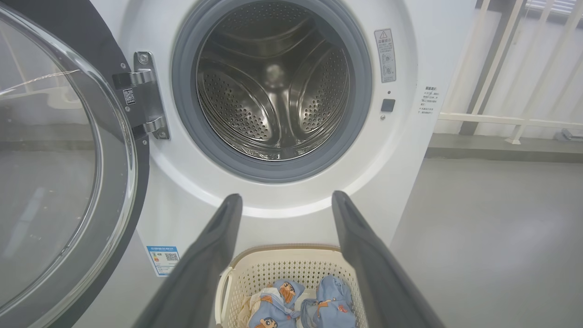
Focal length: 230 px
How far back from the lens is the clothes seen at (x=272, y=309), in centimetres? 42.7 centimetres
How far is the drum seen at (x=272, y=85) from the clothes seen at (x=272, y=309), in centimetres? 58.7 centimetres
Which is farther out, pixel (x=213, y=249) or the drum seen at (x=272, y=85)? the drum seen at (x=272, y=85)
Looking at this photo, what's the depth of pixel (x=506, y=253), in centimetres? 70.4 centimetres
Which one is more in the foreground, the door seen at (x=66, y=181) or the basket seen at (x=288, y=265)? the door
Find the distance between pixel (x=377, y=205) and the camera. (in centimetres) 49.0 centimetres
